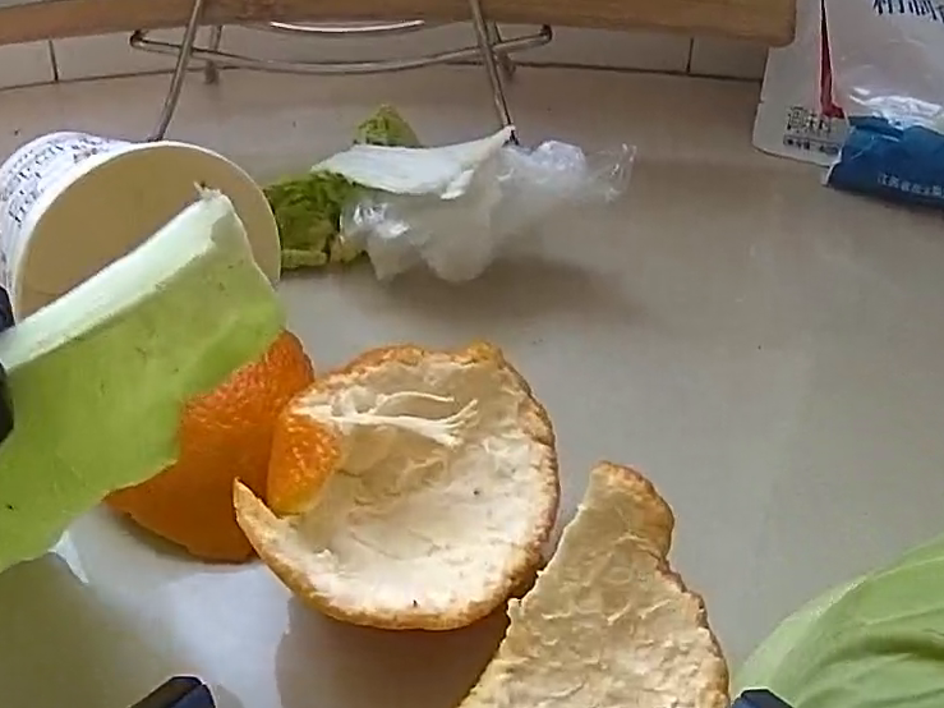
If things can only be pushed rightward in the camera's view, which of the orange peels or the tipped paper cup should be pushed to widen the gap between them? the orange peels
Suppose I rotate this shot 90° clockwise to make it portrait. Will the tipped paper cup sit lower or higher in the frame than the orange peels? higher
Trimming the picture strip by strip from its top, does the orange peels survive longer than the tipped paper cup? yes
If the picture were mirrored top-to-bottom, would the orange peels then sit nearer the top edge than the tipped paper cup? yes
